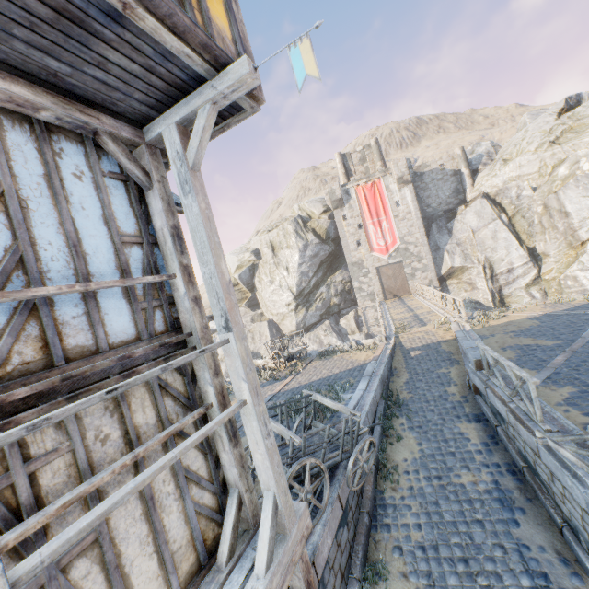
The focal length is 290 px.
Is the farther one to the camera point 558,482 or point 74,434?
point 558,482

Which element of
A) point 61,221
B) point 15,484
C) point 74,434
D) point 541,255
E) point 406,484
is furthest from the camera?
point 541,255

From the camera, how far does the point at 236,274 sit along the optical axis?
137 ft

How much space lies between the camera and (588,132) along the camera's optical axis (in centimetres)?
2564

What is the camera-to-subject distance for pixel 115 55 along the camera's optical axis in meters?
2.95

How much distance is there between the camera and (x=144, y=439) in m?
3.52

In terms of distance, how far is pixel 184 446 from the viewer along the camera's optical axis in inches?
117

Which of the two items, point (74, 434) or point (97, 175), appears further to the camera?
point (97, 175)

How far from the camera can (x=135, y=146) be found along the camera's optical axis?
4.11m

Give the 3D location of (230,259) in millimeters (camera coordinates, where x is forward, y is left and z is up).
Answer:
(44125, 9583, 5171)

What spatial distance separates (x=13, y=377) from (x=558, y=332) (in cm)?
1503

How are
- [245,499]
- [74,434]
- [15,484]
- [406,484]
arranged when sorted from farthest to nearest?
1. [406,484]
2. [245,499]
3. [74,434]
4. [15,484]

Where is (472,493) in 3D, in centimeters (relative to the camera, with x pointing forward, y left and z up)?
(715, -432, -484)

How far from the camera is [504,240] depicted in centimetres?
2906

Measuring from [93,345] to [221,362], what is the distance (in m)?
36.2

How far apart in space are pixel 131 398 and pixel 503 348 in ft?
40.5

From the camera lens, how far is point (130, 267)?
388cm

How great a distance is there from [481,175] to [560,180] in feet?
25.4

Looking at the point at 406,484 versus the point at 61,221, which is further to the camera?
the point at 406,484

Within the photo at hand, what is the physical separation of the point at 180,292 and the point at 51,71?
2.64 metres

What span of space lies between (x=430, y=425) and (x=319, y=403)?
3654mm

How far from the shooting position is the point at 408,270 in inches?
1308

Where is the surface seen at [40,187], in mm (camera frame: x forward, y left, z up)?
(3168, 2727, 1153)
